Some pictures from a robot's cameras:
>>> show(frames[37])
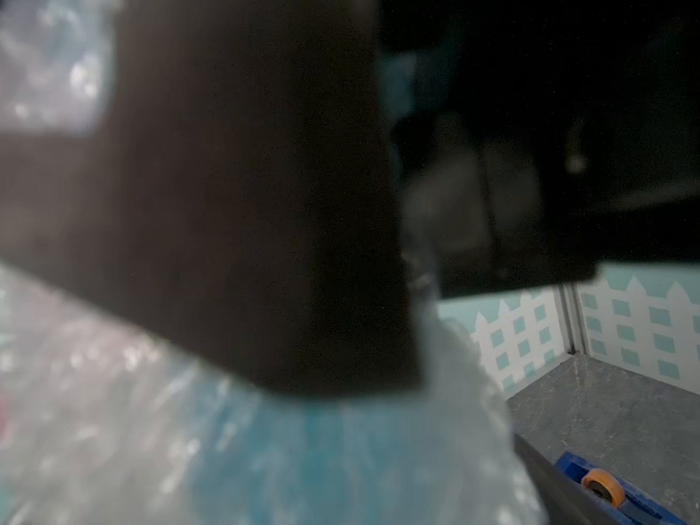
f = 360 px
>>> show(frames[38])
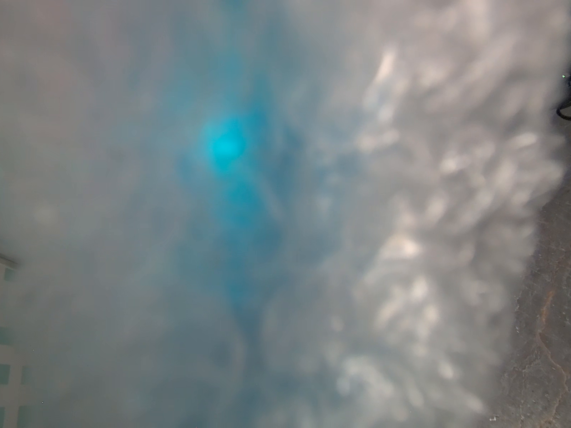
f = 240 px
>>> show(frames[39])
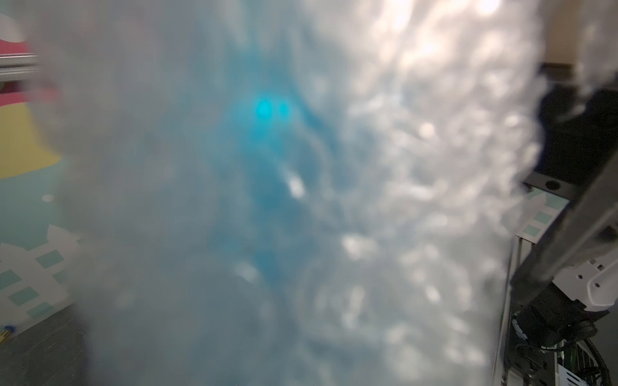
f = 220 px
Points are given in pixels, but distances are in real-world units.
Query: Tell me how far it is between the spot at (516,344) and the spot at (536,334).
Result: Around 3.9 centimeters.
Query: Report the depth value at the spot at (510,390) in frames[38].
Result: 31.1 centimeters, roughly.
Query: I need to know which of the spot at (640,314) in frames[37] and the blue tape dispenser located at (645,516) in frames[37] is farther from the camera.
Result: That would be the spot at (640,314) in frames[37].
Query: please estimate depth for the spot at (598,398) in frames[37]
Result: Somewhere near 68.6 centimeters.
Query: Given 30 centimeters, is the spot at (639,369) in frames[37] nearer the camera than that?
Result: No.
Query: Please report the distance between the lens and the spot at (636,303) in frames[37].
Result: About 72.7 centimeters from the camera.
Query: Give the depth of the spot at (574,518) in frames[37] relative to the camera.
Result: 6.7 centimeters from the camera.
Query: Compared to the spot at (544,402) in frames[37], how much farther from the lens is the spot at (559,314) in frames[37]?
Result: by 11.6 centimeters
